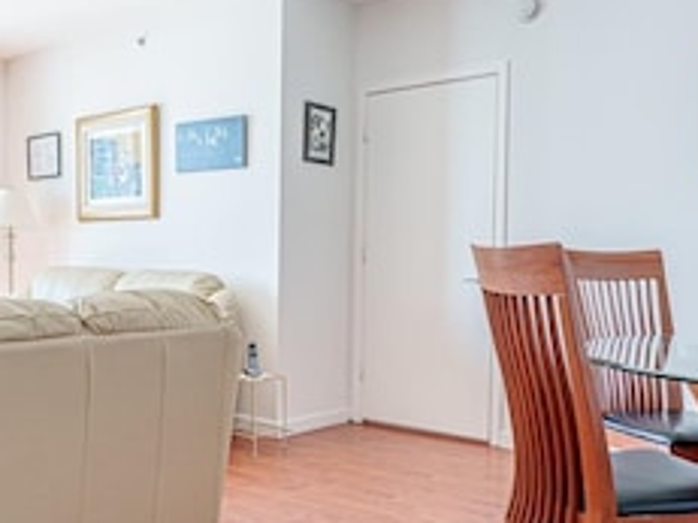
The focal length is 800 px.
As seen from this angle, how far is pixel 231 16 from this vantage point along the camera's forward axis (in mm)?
4375

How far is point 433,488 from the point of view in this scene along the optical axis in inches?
133

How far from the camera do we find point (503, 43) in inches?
162

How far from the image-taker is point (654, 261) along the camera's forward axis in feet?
9.53

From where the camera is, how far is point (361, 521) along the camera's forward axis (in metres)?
2.92

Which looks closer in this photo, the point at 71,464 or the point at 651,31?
the point at 71,464

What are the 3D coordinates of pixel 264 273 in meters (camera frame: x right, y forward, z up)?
(-0.47, 4.22, -0.07)

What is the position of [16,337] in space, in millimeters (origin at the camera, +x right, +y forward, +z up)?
(-787, 1813, -178)

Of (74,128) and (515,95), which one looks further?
(74,128)

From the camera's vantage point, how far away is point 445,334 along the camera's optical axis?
4280 mm

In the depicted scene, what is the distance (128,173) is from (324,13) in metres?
1.55

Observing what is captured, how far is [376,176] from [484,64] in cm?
84

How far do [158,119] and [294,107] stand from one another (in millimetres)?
976

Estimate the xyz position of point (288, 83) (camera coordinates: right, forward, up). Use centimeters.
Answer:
(-34, 418, 93)

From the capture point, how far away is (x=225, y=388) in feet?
7.99

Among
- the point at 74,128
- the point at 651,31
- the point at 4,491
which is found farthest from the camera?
the point at 74,128

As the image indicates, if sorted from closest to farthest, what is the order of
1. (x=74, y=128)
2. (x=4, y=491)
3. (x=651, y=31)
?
1. (x=4, y=491)
2. (x=651, y=31)
3. (x=74, y=128)

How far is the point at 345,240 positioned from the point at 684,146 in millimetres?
1826

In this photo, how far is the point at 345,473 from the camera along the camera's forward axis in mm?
3565

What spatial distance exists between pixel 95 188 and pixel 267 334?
175 cm

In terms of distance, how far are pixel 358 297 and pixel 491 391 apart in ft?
3.10

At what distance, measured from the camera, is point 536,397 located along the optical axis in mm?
1887
